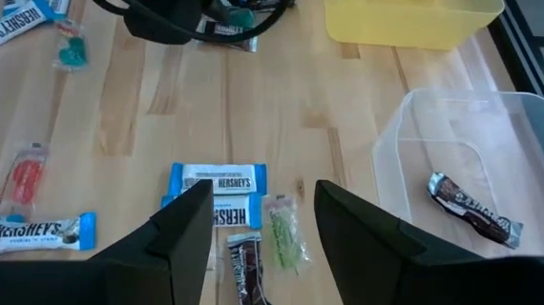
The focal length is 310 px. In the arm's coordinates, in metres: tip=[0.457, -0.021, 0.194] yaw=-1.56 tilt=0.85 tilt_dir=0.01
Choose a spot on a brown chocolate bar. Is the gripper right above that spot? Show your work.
Brown chocolate bar: at (502, 231)
Where the gripper would land: (253, 265)
Offset right in the image ≈ 0.224 m
Offset up in the image ≈ 0.029 m
Image right, in the arm's axes = (cos(yaw), sin(yaw)) = (cos(-1.56), sin(-1.56)) = (0.011, -1.000)
Image up, in the arm's axes = (-sin(yaw), cos(yaw)) = (1.000, 0.011)
Move = offset right × image right + offset up × image up = 0.224 × (0.011, -1.000) + 0.029 × (1.000, 0.011) = (0.031, -0.224) m
New position = tip + move = (0.457, -0.021) + (0.031, -0.224) = (0.488, -0.245) m
Distance to move = √(0.031² + (-0.224)²) = 0.226 m
Lined up (within 0.02 m)? 0.226 ≥ 0.02, so no
